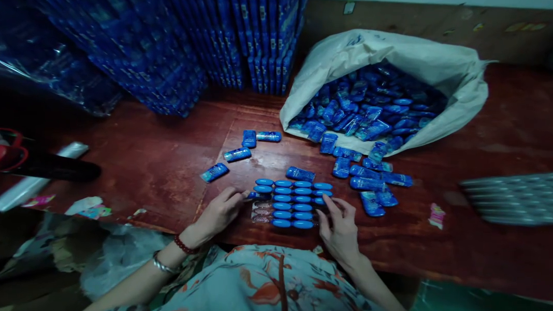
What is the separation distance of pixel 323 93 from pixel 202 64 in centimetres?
37.3

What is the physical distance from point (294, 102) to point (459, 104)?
34.2cm

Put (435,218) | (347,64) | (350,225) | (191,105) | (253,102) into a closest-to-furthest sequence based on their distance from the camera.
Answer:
(350,225) → (347,64) → (435,218) → (191,105) → (253,102)

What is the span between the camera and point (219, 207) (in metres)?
0.27

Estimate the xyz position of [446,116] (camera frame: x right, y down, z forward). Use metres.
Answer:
(0.366, -0.114, 0.379)

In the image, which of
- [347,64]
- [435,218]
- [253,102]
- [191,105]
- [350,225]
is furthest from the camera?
[253,102]

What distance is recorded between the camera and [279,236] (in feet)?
1.19

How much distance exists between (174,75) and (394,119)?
23.08 inches

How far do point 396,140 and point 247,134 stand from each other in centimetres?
38.9

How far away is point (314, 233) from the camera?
1.211 feet

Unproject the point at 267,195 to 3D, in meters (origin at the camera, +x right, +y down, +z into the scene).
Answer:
(-0.021, 0.117, 0.362)

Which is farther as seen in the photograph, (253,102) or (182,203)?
(253,102)

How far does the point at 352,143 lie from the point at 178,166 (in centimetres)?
47.2

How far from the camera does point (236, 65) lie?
0.46 meters

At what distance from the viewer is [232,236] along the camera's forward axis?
14.12 inches

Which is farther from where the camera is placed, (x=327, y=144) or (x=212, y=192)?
(x=327, y=144)

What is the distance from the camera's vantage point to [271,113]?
51.4 cm

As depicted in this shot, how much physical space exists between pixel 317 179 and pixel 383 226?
0.19 metres

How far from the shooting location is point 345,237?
0.954 feet

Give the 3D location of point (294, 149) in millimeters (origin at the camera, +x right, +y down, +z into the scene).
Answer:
(49, -22, 457)

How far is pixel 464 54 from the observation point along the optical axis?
1.102 ft

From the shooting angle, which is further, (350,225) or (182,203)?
(182,203)

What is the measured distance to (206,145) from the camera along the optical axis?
1.480ft
